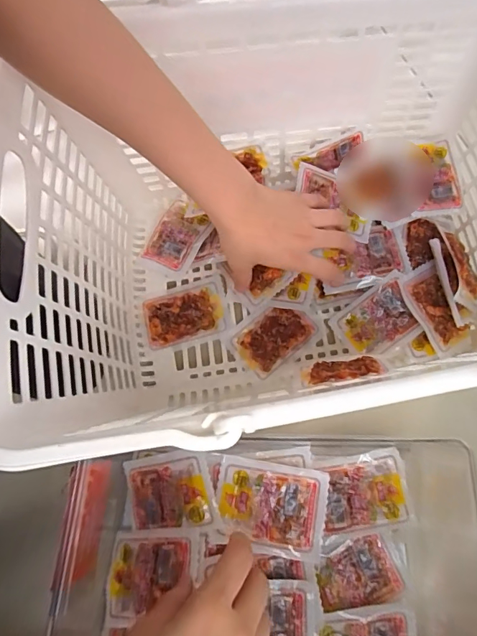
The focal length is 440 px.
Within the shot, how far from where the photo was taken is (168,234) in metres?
0.486

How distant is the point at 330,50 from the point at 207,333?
296 mm

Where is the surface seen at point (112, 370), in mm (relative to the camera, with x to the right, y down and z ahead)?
(-106, 41, 408)

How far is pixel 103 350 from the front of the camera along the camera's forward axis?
15.74 inches

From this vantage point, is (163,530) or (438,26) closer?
(438,26)

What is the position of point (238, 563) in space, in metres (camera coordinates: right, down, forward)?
(0.003, 0.146, 0.287)

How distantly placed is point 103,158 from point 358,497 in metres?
0.394

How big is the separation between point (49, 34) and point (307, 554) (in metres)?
0.410

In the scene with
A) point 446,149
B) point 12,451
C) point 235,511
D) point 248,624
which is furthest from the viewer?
point 446,149

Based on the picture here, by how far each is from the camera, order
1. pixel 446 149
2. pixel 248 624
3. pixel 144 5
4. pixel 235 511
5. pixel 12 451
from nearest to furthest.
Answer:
pixel 12 451
pixel 248 624
pixel 144 5
pixel 235 511
pixel 446 149

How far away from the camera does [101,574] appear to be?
42.2cm

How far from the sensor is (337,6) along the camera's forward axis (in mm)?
309

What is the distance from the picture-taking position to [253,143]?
439 mm

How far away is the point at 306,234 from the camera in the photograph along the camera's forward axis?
0.387 meters

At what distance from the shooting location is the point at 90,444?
0.234 m

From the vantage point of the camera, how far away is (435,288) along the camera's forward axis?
427 mm

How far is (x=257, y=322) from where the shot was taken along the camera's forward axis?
465mm

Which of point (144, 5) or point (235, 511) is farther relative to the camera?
point (235, 511)

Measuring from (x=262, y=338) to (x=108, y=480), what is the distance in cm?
19.3

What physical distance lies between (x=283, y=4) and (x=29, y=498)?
0.488 meters

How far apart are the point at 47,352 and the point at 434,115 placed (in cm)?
41.4

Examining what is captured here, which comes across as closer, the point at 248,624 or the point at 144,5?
the point at 248,624

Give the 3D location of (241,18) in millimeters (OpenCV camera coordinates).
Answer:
(3, -235, 317)
